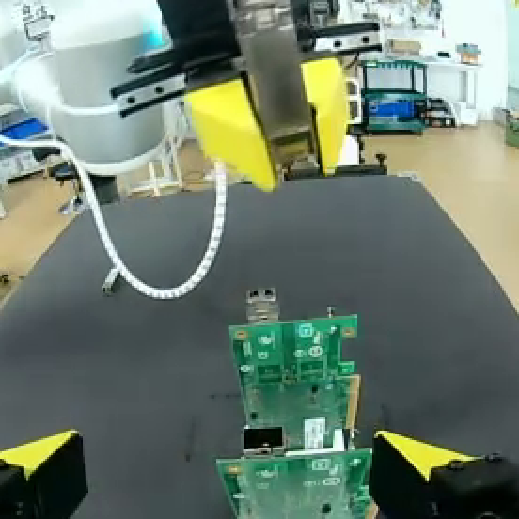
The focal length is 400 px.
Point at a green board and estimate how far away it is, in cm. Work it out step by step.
Position in the image: (298, 382)
Endpoints: (240, 390), (356, 379)
Apparent size = √((356 − 240)² + (390 − 379)²) = 117 px
Real size ≈ 6.6 cm
Depth = focal length × real size / apparent size = 400 × 6.6 / 117 = 22.6 cm
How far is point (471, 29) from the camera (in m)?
2.889
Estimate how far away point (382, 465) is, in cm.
9.8
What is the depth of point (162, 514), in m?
0.262
